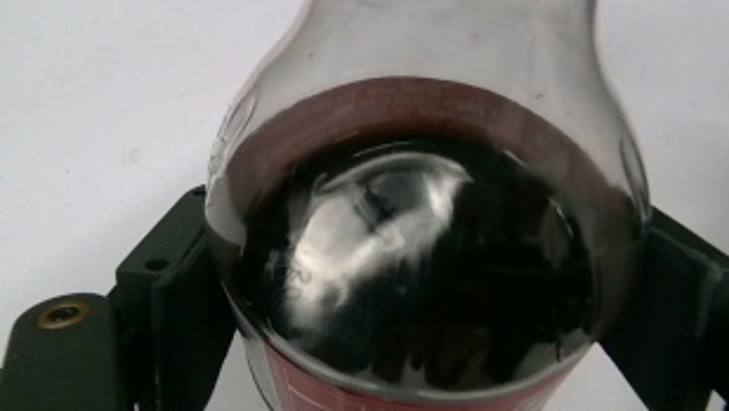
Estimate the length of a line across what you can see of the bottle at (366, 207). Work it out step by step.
Physical size ≈ 7.3 cm
Endpoints: (206, 207), (647, 207)
Size in pixels = 647 − 206 = 441 px
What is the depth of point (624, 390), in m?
0.186
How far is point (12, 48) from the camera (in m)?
0.290
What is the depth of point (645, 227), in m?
0.085
